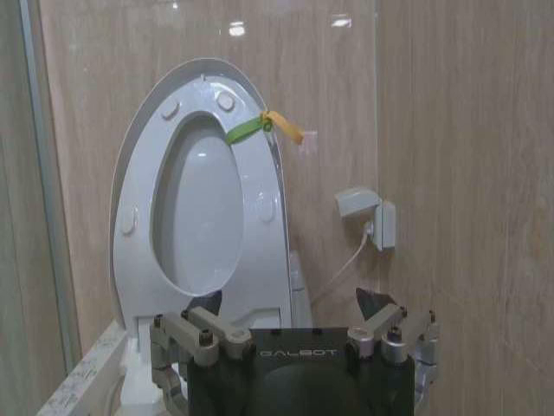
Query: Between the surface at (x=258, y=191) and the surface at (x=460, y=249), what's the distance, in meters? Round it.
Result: Estimated: 0.38 metres.
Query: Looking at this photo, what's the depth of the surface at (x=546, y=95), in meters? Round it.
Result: I'd estimate 0.31 metres.
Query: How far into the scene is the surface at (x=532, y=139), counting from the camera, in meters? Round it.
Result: The camera is 0.33 metres from the surface at (x=532, y=139).
